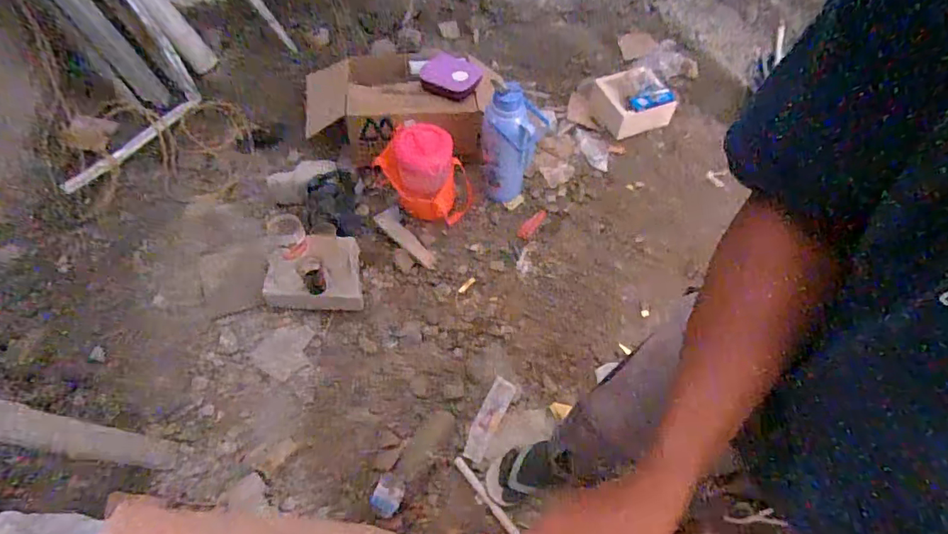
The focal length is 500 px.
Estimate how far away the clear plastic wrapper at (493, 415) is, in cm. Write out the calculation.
Endpoints: (509, 380), (467, 459)
Actual size ≈ 21.0 cm
Apparent size = √((509 - 467)² + (459 - 380)²) = 89 px
Depth = focal length × actual size / apparent size = 500 × 21.0 / 89 = 118.0 cm
